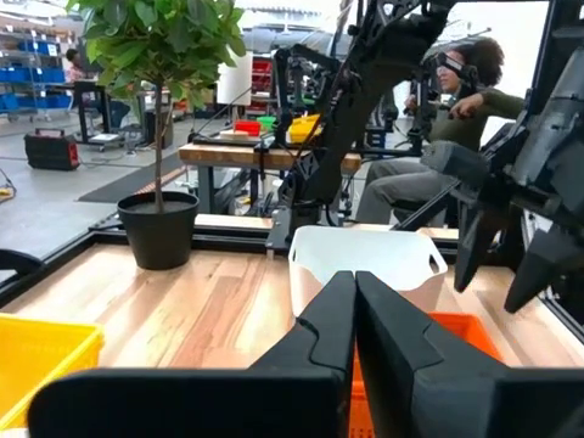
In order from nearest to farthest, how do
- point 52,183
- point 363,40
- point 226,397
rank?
point 226,397 < point 363,40 < point 52,183

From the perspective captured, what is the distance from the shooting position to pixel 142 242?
1.977 ft

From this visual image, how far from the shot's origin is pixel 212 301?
0.54 metres

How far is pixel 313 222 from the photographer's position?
0.68 m

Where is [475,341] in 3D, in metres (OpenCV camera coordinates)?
(0.175, 0.117, 0.361)

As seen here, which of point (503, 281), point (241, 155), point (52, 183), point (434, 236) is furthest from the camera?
point (52, 183)

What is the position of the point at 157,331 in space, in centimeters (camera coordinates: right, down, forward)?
(-15.8, 13.3, 47.7)

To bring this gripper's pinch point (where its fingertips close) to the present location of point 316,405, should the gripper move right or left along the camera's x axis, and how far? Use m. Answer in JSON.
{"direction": "left", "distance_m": 0.017}

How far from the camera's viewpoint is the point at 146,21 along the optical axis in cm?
45.3

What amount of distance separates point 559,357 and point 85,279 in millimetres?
634

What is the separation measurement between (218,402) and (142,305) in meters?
0.54

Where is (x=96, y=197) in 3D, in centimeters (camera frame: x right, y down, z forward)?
(-171.1, -18.7, 360.8)

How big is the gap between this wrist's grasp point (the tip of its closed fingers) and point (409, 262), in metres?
0.47

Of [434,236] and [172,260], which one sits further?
[434,236]

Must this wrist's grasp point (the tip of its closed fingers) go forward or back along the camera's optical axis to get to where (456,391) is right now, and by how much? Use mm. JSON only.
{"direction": "back", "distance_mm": 63}

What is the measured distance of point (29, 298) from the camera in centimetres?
54.1

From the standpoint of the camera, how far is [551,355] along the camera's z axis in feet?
1.42

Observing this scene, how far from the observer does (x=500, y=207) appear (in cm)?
31.4

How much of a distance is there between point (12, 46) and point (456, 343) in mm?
6166

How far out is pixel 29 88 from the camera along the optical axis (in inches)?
200.60

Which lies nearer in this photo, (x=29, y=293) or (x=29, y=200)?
(x=29, y=293)

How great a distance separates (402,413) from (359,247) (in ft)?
1.68

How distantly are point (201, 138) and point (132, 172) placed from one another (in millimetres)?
2853

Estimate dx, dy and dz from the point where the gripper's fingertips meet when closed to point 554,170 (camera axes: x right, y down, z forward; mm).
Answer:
(154, -52, 137)

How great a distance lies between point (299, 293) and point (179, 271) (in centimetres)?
23.7

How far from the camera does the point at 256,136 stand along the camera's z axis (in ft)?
6.32

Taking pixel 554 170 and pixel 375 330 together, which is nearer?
pixel 375 330
